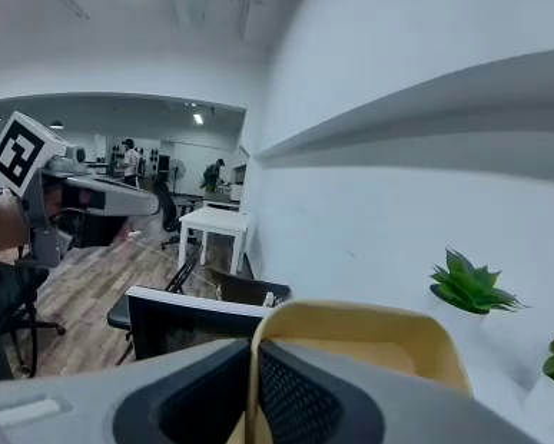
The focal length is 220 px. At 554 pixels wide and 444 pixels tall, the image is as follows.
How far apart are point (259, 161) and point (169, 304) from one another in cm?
272.8

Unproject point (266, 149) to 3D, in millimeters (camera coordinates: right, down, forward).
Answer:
(-89, -676, 1977)

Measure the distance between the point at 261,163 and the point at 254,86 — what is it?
3.601ft

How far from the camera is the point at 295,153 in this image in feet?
5.462

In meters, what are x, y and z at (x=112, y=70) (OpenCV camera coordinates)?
(-2.180, -2.113, 2.157)

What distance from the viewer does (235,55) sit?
2.594m

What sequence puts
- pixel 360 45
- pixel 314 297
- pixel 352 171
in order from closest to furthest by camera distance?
pixel 360 45, pixel 352 171, pixel 314 297

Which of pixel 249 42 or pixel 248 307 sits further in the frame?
pixel 249 42

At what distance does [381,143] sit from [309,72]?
66.9 centimetres

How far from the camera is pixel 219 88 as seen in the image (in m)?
2.625

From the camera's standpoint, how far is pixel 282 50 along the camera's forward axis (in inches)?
72.83

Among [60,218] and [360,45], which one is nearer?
[60,218]

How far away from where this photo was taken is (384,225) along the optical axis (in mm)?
692

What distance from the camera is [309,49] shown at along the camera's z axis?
1111 mm

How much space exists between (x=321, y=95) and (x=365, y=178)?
44.0 cm

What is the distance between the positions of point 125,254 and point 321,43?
2892 mm

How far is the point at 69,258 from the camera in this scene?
1.831 m

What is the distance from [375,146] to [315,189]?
498 millimetres

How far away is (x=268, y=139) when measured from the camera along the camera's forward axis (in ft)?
6.408

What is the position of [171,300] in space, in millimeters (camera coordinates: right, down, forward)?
(-184, 135, 335)

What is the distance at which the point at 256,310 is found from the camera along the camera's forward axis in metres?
0.358

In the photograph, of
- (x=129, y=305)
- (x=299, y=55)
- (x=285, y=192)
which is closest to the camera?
(x=129, y=305)
